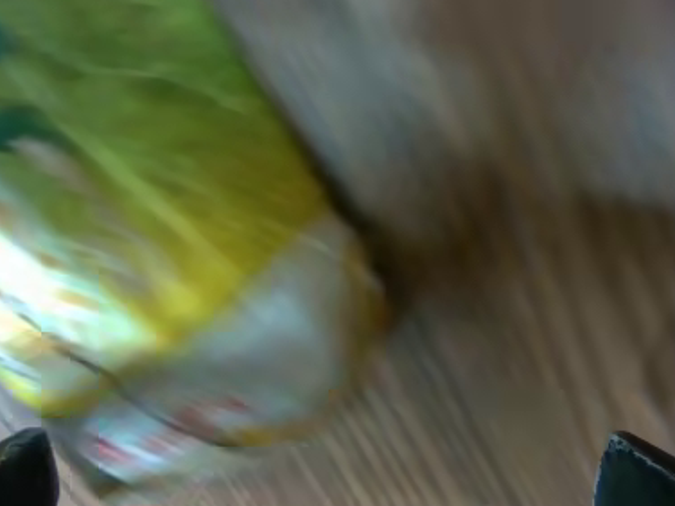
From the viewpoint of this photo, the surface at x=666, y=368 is 10.8 centimetres away.
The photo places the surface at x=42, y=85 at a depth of 10.5 centimetres.
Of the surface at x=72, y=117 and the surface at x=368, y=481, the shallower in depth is the surface at x=72, y=117.
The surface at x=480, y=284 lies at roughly 11.1 centimetres from the camera.
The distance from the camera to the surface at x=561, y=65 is 9.4 centimetres.
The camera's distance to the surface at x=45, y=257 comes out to 10.7 centimetres.
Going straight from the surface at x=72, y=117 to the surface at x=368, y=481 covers 10.0 centimetres.
